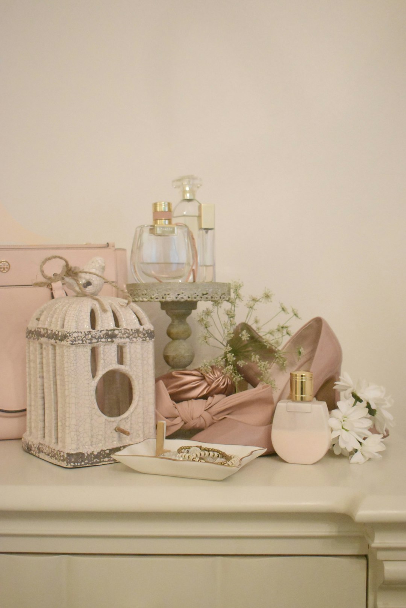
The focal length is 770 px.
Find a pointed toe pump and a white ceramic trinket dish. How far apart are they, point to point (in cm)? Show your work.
Pointed toe pump: at (309, 360), depth ≈ 86.6 cm
White ceramic trinket dish: at (184, 467), depth ≈ 71.1 cm
Difference in the image plane ≈ 16.3 cm
Depth difference = 86.6 − 71.1 = 15.5 cm
Straight-line distance = √(difference in the image plane² + depth difference²) = √(16.3² + 15.5²) = 22.5 cm
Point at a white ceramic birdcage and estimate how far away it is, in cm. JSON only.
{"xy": [88, 380], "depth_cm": 75.0}
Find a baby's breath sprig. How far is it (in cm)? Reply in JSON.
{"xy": [244, 334], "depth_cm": 86.1}
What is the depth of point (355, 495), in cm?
67.9
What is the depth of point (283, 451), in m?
0.77
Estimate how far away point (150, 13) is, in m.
1.03
